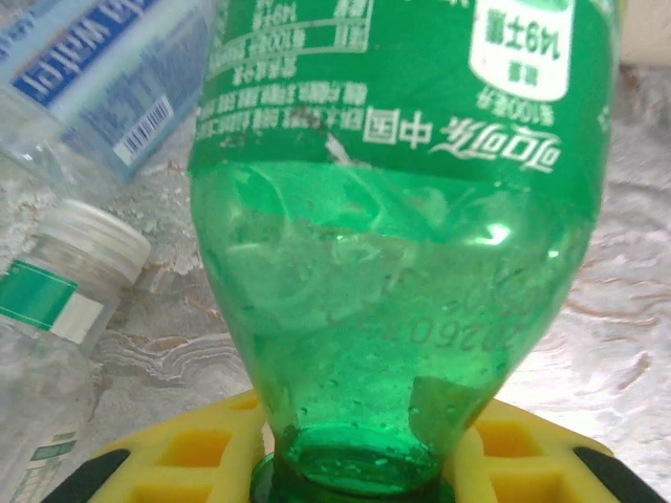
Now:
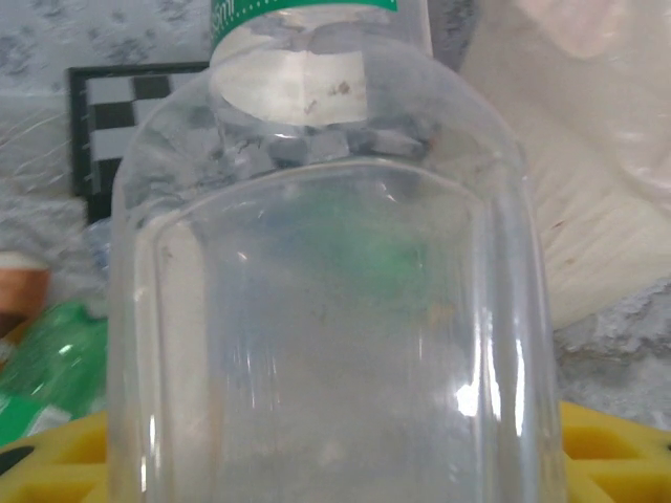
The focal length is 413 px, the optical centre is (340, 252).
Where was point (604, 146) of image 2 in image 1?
out of view
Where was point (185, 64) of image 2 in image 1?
out of view
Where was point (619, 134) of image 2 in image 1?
out of view
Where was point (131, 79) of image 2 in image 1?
out of view
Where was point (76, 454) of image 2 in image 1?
on the gripper
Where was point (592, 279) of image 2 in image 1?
out of view
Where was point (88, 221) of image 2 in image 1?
out of view
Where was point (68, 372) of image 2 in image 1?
out of view
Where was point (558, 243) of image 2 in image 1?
out of view
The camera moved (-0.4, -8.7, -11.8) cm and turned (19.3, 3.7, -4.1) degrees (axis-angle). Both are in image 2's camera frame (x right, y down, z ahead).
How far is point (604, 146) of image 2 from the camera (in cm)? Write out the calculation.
Same point in image 1: out of view, so can't triangulate
Depth by eye ≈ 21.4 cm
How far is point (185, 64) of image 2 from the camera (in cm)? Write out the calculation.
Same point in image 1: out of view, so can't triangulate
Depth by eye ≈ 46.5 cm
